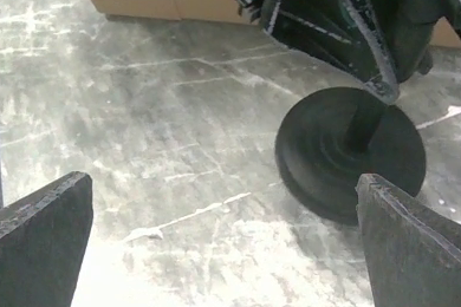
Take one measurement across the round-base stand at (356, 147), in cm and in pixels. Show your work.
True span ≈ 10.9 cm
Endpoints: (286, 183), (411, 121)
Span in the image = √((411 − 286)² + (183 − 121)²) = 140 px
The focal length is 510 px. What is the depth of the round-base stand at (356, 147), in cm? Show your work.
Depth = focal length × true span ÷ span in the image = 510 × 10.9 ÷ 140 = 39.7 cm
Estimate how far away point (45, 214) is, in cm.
11.5
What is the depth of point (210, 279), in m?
0.413
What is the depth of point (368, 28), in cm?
25.8
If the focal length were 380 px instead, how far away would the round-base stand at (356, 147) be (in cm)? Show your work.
Depth = focal length × true span ÷ span in the image = 380 × 10.9 ÷ 140 = 29.6 cm
